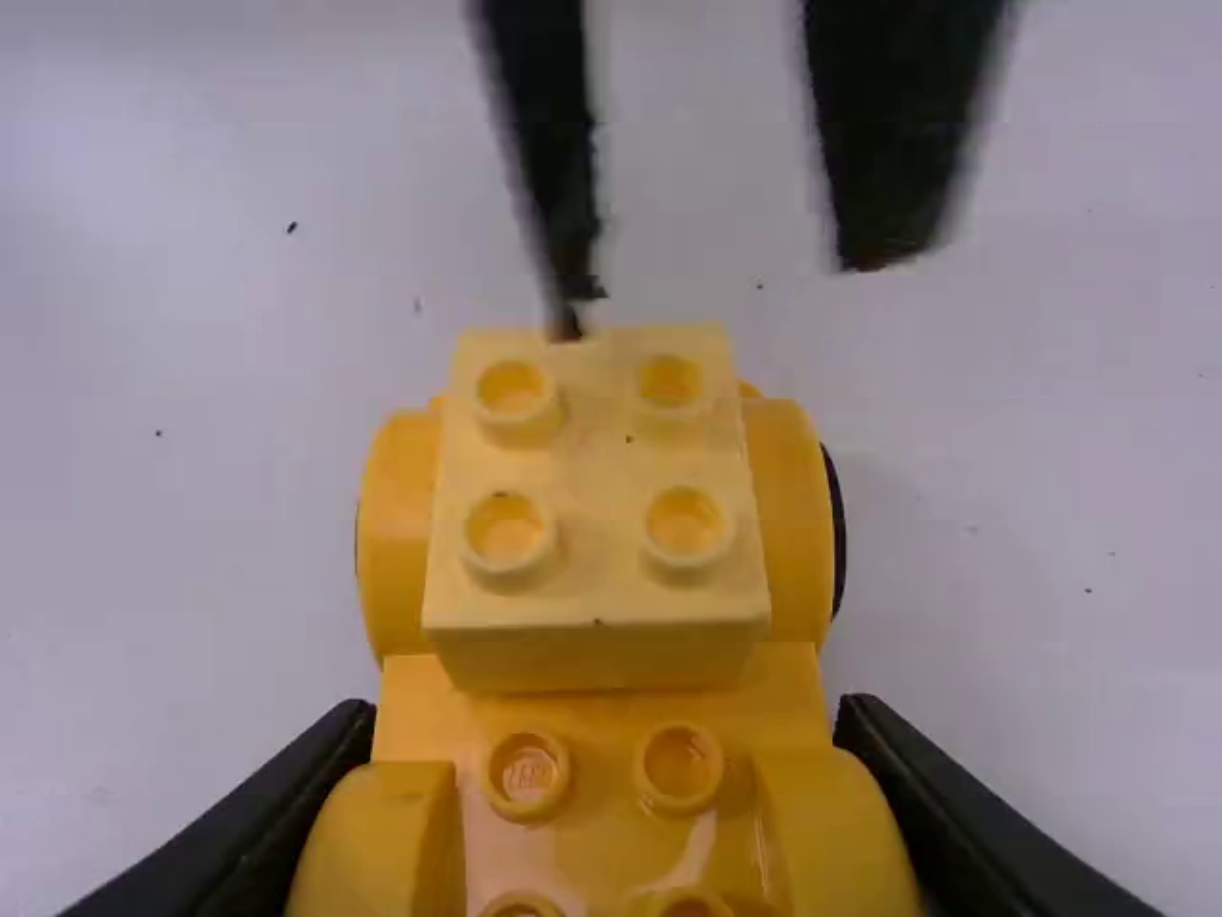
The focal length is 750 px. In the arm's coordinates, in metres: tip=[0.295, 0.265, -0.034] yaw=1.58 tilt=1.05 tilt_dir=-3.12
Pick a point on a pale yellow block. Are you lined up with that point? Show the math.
Pale yellow block: at (596, 449)
Going straight down, the gripper lands at: (618, 742)
Offset right in the image ≈ -0.001 m
Offset up in the image ≈ 0.020 m
Image right, in the arm's axes = (cos(yaw), sin(yaw)) = (cos(1.58), sin(1.58)) = (-0.009, 1.000)
Image up, in the arm's axes = (-sin(yaw), cos(yaw)) = (-1.000, -0.009)
Move = offset right × image right + offset up × image up = -0.001 × (-0.009, 1.000) + 0.020 × (-1.000, -0.009) = (-0.020, -0.001) m
Target = tip + move = (0.295, 0.265) + (-0.020, -0.001) = (0.275, 0.264) m
Distance to move = √((-0.020)² + (-0.001)²) = 0.02002 m
Lined up (within 0.02 m)? 0.02002 ≥ 0.02, so no
